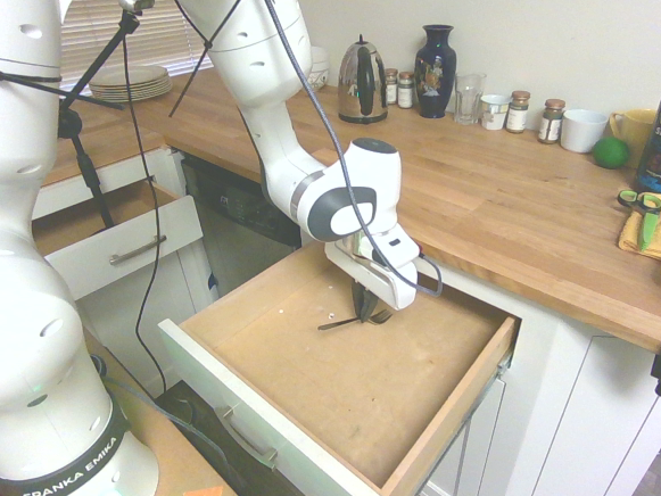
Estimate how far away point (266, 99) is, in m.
0.49
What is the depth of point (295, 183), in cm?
62.9
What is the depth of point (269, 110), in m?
0.58
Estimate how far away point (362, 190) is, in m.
0.62
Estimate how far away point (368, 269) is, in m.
0.74
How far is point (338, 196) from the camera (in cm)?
59.4
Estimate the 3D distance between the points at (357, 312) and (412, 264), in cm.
17.4
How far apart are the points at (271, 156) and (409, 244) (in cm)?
25.0
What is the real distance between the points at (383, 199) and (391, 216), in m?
0.04
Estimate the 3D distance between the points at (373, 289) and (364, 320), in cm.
9.7
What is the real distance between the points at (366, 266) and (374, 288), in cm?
3.8
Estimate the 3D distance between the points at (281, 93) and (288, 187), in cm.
17.8
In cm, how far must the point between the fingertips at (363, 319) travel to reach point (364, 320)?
1.6
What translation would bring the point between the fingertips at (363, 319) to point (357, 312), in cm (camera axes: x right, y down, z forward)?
-1.1, -1.5, -1.2
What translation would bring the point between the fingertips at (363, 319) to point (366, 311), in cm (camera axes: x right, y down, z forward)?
0.6, -2.1, -3.2
